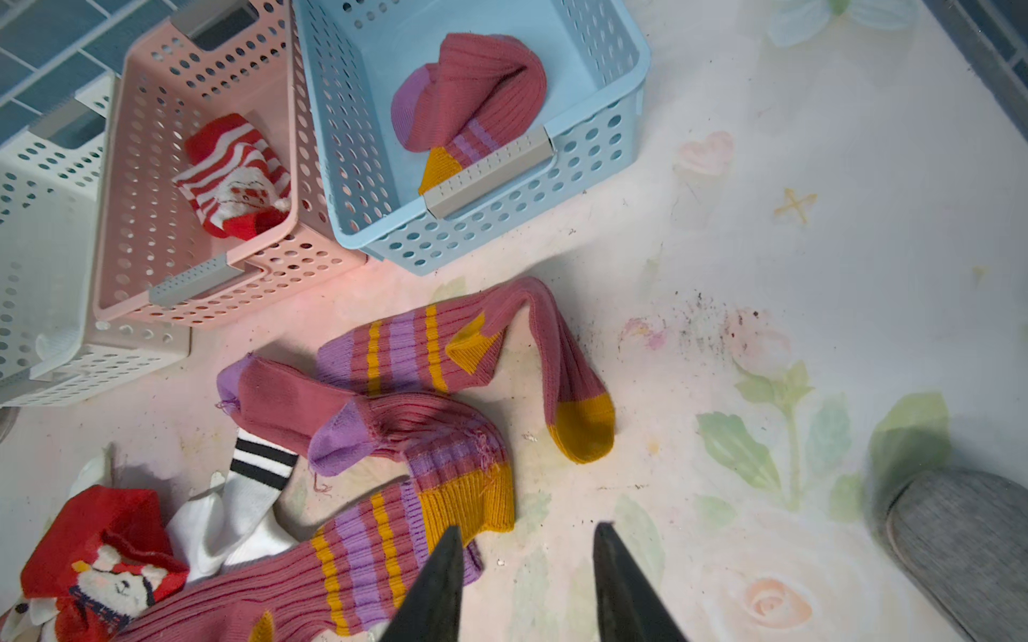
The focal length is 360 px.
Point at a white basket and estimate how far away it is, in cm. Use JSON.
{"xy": [112, 355], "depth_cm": 32.8}
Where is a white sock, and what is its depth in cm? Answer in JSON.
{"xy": [216, 522], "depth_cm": 29.1}
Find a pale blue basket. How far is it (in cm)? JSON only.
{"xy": [365, 41], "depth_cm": 38.5}
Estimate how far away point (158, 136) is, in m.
0.384
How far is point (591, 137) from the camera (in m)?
0.231
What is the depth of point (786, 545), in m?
0.203
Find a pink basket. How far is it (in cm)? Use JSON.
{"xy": [244, 76], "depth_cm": 42.0}
